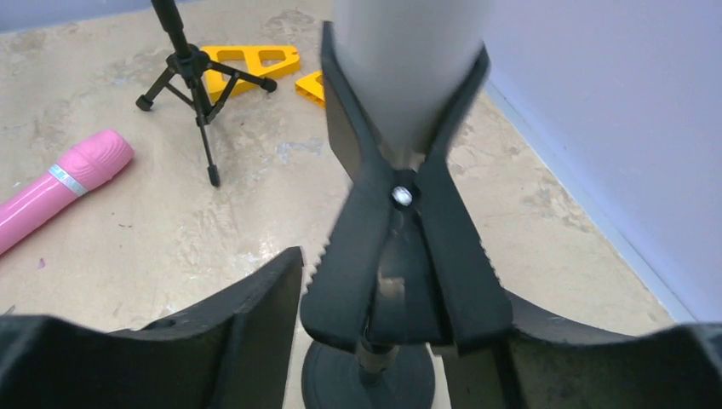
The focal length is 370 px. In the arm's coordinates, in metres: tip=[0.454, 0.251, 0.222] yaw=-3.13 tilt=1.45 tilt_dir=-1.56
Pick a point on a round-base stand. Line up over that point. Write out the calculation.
Round-base stand: pixel (335, 389)
Where the gripper would land: (363, 274)
Error right in the image ~ -0.012 m
Error up in the image ~ -0.009 m
Image right, in the arm's axes = (cos(yaw), sin(yaw)) = (cos(-3.13), sin(-3.13)) = (-1.000, -0.012)
Image up, in the arm's axes = (-sin(yaw), cos(yaw)) = (0.012, -1.000)
Move = error right * image right + error up * image up = -0.012 * (-1.000, -0.012) + (-0.009) * (0.012, -1.000) = (0.012, 0.009) m
Target = tip + move = (0.454, 0.251) + (0.012, 0.009) = (0.466, 0.260) m
Distance to move = sqrt(0.012**2 + 0.009**2) = 0.015 m
Lined up before the move (within 0.02 m)? 0.015 < 0.02, so yes
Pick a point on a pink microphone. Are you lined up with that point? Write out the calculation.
Pink microphone: pixel (88, 165)
Where the gripper would land: (363, 274)
Error right in the image ~ -0.267 m
Error up in the image ~ 0.184 m
Image right, in the arm's axes = (cos(yaw), sin(yaw)) = (cos(-3.13), sin(-3.13)) = (-1.000, -0.012)
Image up, in the arm's axes = (-sin(yaw), cos(yaw)) = (0.012, -1.000)
Move = error right * image right + error up * image up = -0.267 * (-1.000, -0.012) + 0.184 * (0.012, -1.000) = (0.269, -0.181) m
Target = tip + move = (0.454, 0.251) + (0.269, -0.181) = (0.723, 0.070) m
Distance to move = sqrt(0.269**2 + (-0.181)**2) = 0.324 m
Lined up (within 0.02 m)? 0.324 >= 0.02, so no
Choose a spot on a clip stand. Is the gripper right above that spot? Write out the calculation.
Clip stand: pixel (189, 61)
Where the gripper would land: (363, 274)
Error right in the image ~ -0.169 m
Error up in the image ~ 0.265 m
Image right, in the arm's axes = (cos(yaw), sin(yaw)) = (cos(-3.13), sin(-3.13)) = (-1.000, -0.012)
Image up, in the arm's axes = (-sin(yaw), cos(yaw)) = (0.012, -1.000)
Move = error right * image right + error up * image up = -0.169 * (-1.000, -0.012) + 0.265 * (0.012, -1.000) = (0.172, -0.263) m
Target = tip + move = (0.454, 0.251) + (0.172, -0.263) = (0.626, -0.012) m
Distance to move = sqrt(0.172**2 + (-0.263)**2) = 0.314 m
Lined up (within 0.02 m)? 0.314 >= 0.02, so no
